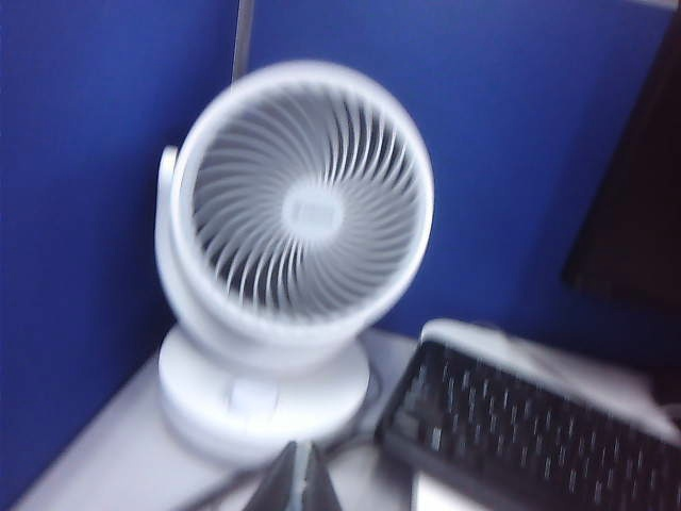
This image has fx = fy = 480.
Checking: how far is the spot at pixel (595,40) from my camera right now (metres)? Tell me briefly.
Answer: Estimated at 0.457 m.
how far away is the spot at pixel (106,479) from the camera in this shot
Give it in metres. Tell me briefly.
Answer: Depth: 0.376 m.
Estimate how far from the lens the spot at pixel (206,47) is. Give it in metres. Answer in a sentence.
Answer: I'd estimate 0.453 m.
